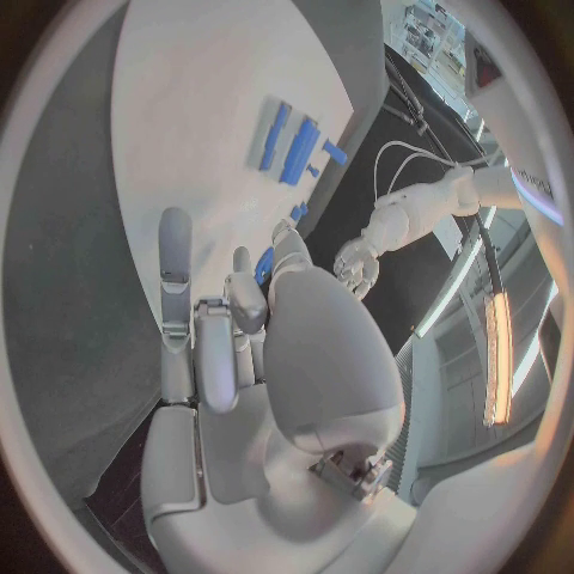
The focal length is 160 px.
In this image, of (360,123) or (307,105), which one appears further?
(360,123)

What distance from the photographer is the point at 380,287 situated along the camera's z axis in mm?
987

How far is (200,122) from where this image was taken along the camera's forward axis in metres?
0.069

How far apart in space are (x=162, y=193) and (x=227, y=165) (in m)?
0.055

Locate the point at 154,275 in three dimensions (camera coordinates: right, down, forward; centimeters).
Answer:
(-10.3, -0.7, 10.8)

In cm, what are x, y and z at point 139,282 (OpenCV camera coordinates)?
(-11.3, -0.2, 10.0)

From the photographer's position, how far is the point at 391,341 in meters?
1.011

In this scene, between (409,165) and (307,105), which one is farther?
(409,165)

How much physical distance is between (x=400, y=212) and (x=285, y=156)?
1.029 ft

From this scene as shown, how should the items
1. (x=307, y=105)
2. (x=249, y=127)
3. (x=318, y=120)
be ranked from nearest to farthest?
(x=249, y=127) → (x=307, y=105) → (x=318, y=120)

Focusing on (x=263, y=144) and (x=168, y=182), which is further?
(x=263, y=144)

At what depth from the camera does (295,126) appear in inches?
4.79

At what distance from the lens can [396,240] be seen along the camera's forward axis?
0.311 metres

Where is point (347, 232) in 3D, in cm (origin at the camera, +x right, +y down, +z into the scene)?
(34.4, -22.2, 77.7)

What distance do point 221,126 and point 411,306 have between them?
131.0 cm

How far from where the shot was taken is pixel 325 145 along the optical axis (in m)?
0.221

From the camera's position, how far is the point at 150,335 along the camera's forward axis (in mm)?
145

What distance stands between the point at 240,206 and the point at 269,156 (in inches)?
2.17

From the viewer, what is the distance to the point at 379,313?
1.014m

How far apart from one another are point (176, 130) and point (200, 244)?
0.090 metres

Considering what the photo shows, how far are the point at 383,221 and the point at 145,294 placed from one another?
423 millimetres

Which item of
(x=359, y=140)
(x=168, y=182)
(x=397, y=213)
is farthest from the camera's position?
(x=359, y=140)

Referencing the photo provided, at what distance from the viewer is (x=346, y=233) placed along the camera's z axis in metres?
0.786
